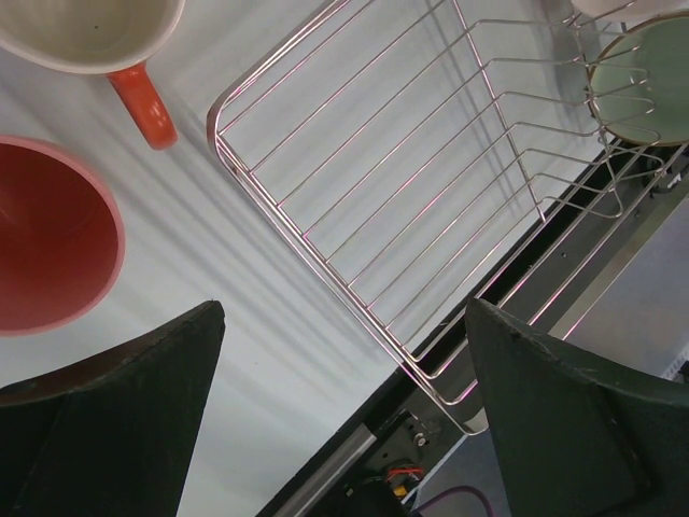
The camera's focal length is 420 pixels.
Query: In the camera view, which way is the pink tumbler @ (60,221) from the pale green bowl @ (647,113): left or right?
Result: left
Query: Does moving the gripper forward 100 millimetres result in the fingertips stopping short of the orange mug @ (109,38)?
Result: yep
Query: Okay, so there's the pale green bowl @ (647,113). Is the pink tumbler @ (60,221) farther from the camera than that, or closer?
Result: closer
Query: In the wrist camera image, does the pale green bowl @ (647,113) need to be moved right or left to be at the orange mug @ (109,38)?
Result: left
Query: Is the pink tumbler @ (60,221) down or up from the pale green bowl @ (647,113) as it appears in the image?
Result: down
